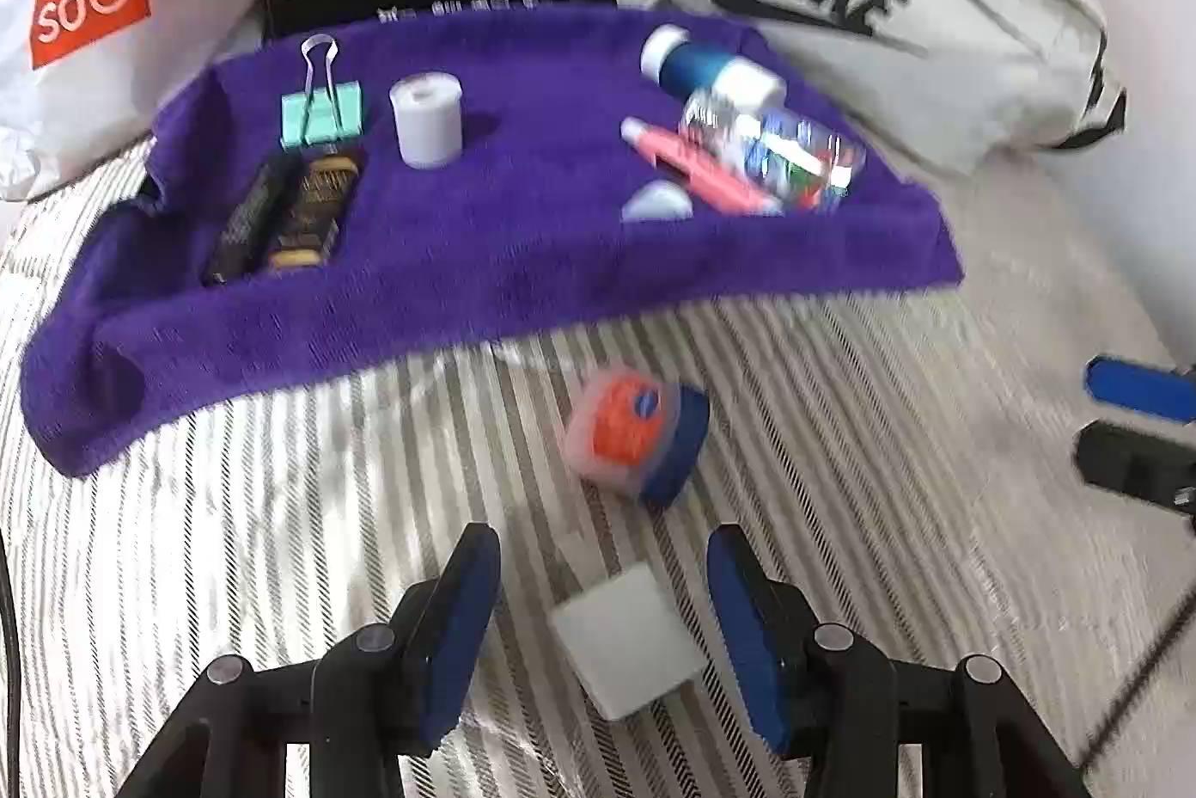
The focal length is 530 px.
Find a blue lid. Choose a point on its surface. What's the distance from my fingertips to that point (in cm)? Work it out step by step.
Where the fingertips would meet: at (603, 539), depth ≈ 13.1 cm
Blue lid: at (678, 450), depth ≈ 13.6 cm
Forward = object depth − fingertip depth = 13.6 − 13.1 = 0.5 cm
Right of the fingertips ≈ 2.0 cm
Down from the fingertips ≈ -2.2 cm
Total distance = √(forward² + right² + down²) = √(0.5² + 2.0² + (-2.2)²) = 3.0 cm
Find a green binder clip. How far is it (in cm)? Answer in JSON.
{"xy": [320, 108], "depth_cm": 19.6}
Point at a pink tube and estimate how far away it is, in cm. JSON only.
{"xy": [692, 167], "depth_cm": 20.6}
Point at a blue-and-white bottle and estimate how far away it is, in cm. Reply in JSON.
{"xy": [711, 66], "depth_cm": 22.5}
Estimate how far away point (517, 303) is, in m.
0.15
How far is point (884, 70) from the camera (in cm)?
24.4
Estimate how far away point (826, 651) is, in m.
0.07
